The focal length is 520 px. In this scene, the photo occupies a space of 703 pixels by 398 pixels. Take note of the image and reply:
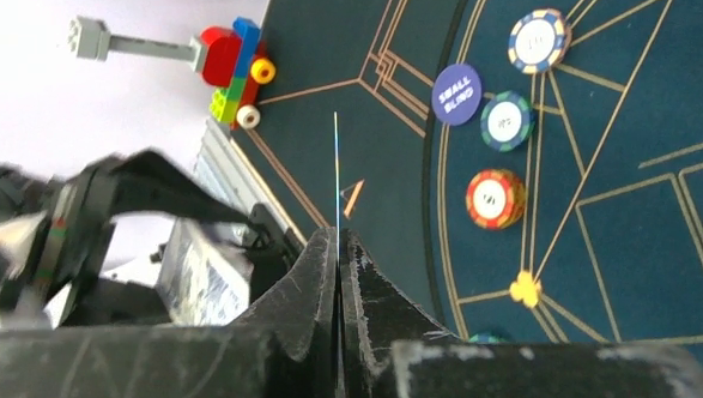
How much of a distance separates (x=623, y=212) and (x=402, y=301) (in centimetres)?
26.8

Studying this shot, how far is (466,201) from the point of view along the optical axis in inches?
15.90

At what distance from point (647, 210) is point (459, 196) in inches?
5.46

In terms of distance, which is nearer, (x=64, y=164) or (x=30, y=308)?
(x=30, y=308)

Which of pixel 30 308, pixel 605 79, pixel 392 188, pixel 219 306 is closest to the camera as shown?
pixel 30 308

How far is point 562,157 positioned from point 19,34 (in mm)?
581

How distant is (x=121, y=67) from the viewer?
2.137 feet

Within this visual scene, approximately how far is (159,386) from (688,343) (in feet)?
1.08

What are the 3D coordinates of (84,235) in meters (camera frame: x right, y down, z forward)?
(-0.139, 0.019, 0.268)

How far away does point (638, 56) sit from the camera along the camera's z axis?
0.30 m

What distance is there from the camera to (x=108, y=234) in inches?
12.93

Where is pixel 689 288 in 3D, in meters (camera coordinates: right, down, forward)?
(0.184, 0.049, 0.287)

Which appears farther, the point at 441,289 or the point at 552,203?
the point at 441,289

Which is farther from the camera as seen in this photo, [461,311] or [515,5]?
[461,311]

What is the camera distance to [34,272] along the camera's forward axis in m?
0.25

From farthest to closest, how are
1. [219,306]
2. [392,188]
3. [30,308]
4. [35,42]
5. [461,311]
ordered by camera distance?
1. [35,42]
2. [392,188]
3. [461,311]
4. [219,306]
5. [30,308]

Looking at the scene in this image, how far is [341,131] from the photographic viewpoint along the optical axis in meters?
0.53

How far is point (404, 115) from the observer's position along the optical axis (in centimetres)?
45.8

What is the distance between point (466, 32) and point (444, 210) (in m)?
0.14

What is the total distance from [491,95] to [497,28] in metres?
0.05

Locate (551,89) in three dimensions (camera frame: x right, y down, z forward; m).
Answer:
(0.133, -0.073, 0.345)

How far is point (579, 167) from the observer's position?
0.33m

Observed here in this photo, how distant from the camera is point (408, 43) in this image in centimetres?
45.2
